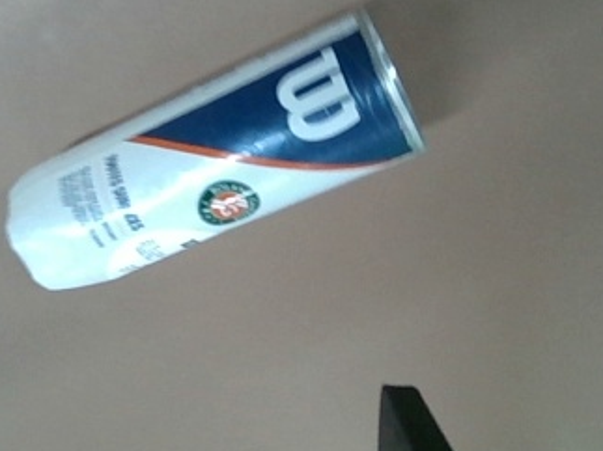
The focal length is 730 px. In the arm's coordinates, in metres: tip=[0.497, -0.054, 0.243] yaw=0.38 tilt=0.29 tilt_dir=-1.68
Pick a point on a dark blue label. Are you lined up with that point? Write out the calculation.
Dark blue label: at (320, 109)
Spot straight below the gripper: (242, 156)
Offset right in the image ≈ 0.035 m
Offset up in the image ≈ 0.023 m
Image right, in the arm's axes = (cos(yaw), sin(yaw)) = (cos(0.38), sin(0.38)) = (0.929, 0.371)
Image up, in the arm's axes = (-sin(yaw), cos(yaw)) = (-0.371, 0.929)
Move = offset right × image right + offset up × image up = 0.035 × (0.929, 0.371) + 0.023 × (-0.371, 0.929) = (0.024, 0.034) m
New position = tip + move = (0.497, -0.054) + (0.024, 0.034) = (0.521, -0.020) m
Length of the move = √(0.024² + 0.034²) = 0.042 m
Lined up (within 0.02 m)? 0.042 ≥ 0.02, so no
